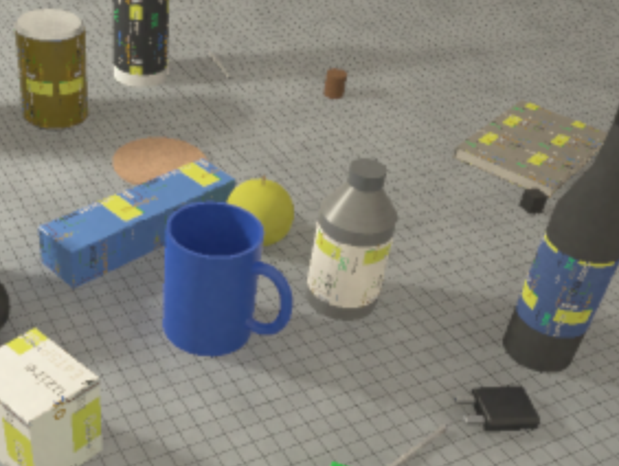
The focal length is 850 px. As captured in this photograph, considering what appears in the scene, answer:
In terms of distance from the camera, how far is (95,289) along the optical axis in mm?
740

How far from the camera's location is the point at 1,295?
651 mm

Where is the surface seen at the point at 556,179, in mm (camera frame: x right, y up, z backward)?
(267, 56, -974)

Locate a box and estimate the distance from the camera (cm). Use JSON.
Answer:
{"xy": [36, 409], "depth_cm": 51.9}

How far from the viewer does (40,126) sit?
944 millimetres

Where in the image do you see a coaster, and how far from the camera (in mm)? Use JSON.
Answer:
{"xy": [152, 159], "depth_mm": 921}

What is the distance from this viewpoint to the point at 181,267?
2.118 ft

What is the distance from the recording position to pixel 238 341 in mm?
695

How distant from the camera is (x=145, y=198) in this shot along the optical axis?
792mm

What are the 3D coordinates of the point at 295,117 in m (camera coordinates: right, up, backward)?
(-0.019, 0.136, -1.046)

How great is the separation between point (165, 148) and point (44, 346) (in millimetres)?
413

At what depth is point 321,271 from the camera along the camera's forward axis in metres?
0.73

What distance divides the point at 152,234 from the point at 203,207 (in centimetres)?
11.0

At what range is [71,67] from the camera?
917mm
